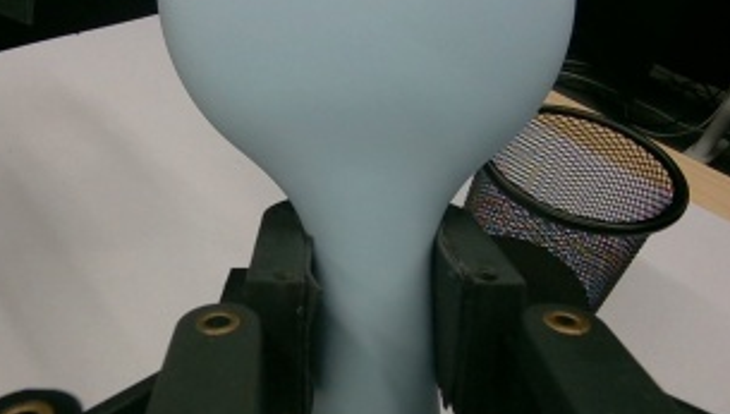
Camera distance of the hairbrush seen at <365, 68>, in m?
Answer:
0.077
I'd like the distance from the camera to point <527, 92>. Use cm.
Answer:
8.7
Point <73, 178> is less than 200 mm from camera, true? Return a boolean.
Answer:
False
